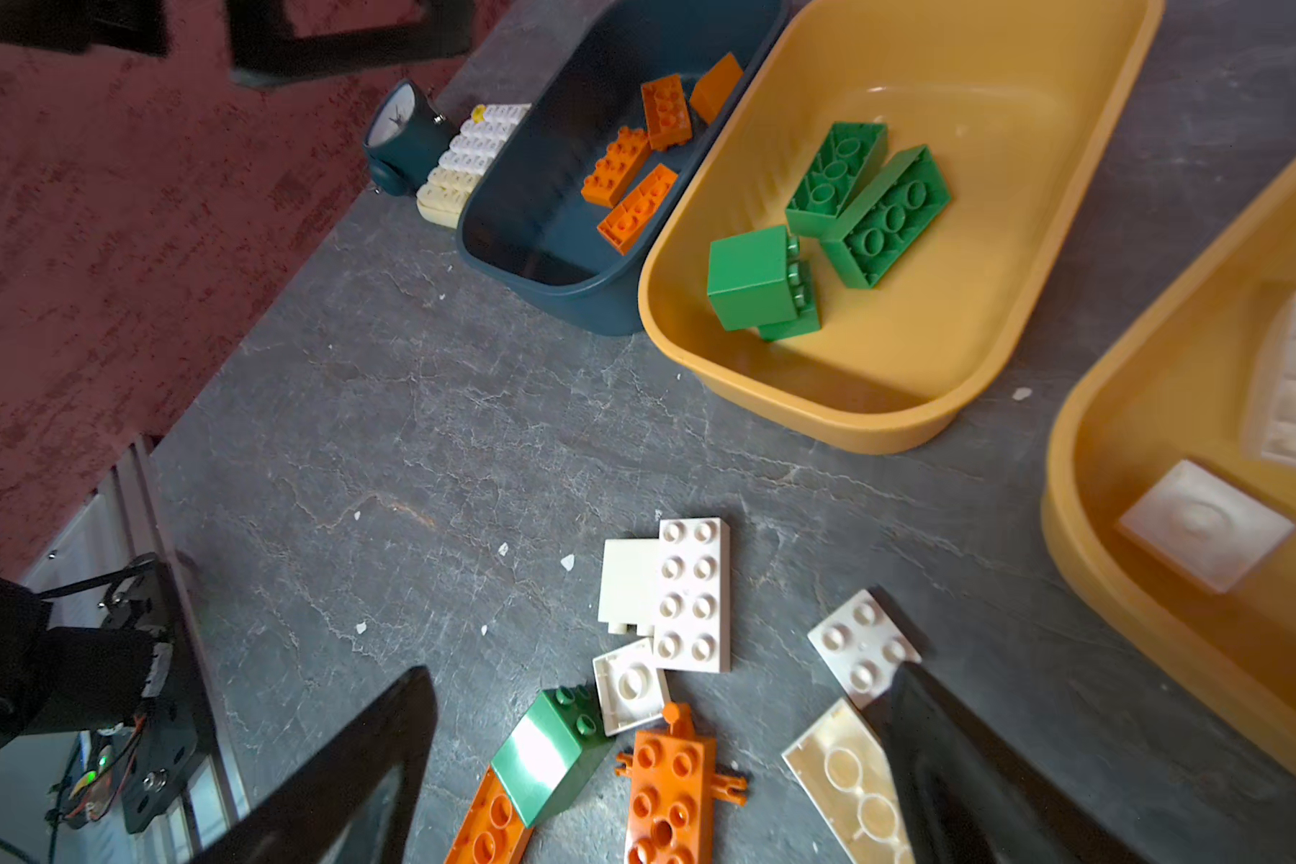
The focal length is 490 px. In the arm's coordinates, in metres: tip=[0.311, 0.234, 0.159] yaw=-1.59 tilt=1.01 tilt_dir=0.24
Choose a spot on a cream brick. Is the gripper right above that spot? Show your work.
Cream brick: pixel (847, 779)
Spot straight below the gripper: (783, 704)
Offset right in the image: about 0.023 m
Offset up in the image: about -0.023 m
Image right, in the arm's axes = (cos(yaw), sin(yaw)) = (cos(-1.59), sin(-1.59)) = (-0.019, -1.000)
Image up, in the arm's axes = (-sin(yaw), cos(yaw)) = (1.000, -0.019)
Move = offset right * image right + offset up * image up = 0.023 * (-0.019, -1.000) + (-0.023) * (1.000, -0.019) = (-0.023, -0.023) m
Target = tip + move = (0.311, 0.234) + (-0.023, -0.023) = (0.288, 0.211) m
Distance to move = sqrt((-0.023)^2 + (-0.023)^2) = 0.033 m
Lined up (within 0.02 m)? 0.033 >= 0.02, so no
